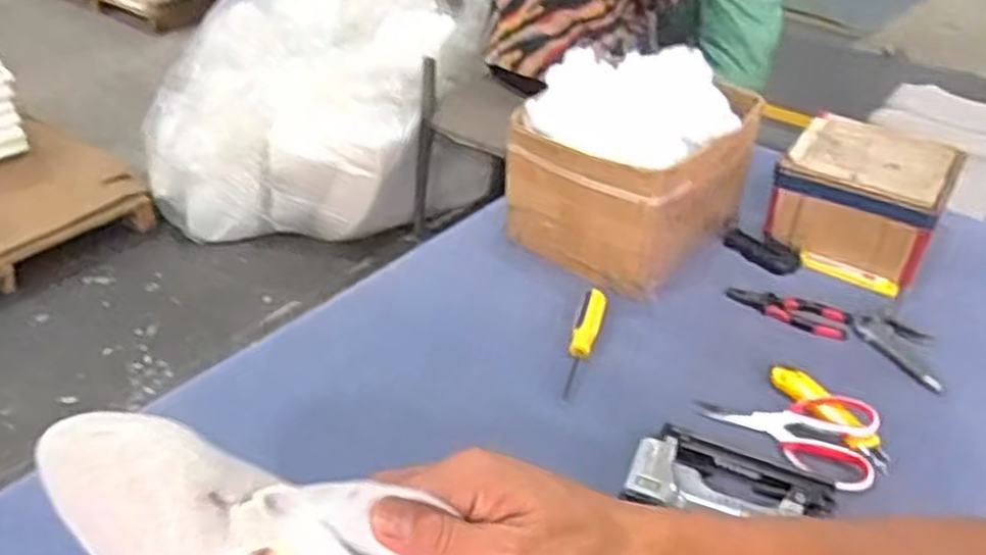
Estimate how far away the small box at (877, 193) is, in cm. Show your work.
Opposite edges: (775, 169), (935, 226)
Actual span across the line of sight ≈ 24.7 cm
Span in pixels = √((935 - 775)² + (226 - 169)²) = 170 px
Focal length ≈ 800 px
Distance from the camera = focal length · actual span / span in pixels = 800 · 24.7 / 170 = 116.2 cm
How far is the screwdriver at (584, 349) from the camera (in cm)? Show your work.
Opposite edges: (602, 291), (562, 397)
Actual span across the line of sight ≈ 13.9 cm
Span in pixels = √((602 - 562)² + (397 - 291)²) = 113 px
Distance from the camera = focal length · actual span / span in pixels = 800 · 13.9 / 113 = 98.4 cm
